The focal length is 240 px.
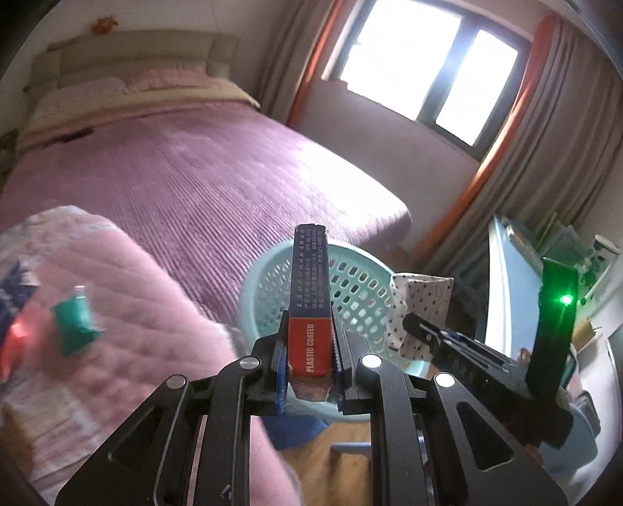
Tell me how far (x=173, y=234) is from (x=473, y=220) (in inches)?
63.61

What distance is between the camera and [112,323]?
15.0cm

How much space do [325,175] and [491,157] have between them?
3.633 ft

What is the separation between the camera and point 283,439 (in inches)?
14.21

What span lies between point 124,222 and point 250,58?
2356 millimetres

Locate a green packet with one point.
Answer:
[76,325]

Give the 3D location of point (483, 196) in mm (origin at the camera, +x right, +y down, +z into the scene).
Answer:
(1073, -390, 1196)

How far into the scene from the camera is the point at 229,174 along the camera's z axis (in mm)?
752

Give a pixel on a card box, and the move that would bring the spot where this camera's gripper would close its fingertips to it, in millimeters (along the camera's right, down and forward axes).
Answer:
(310, 304), offset (-1, -15, -27)

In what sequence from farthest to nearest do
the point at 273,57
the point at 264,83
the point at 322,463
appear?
the point at 264,83 > the point at 273,57 > the point at 322,463

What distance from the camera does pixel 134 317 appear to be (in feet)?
0.536

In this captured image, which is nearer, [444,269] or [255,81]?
[444,269]

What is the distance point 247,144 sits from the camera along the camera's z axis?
3.262ft

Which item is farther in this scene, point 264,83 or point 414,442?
point 264,83

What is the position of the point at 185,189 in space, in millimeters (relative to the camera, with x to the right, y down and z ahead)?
(-377, -202, 616)

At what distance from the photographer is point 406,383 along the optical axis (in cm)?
6.5

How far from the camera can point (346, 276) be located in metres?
0.409

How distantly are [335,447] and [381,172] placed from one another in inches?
70.31

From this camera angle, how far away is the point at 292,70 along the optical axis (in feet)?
5.570
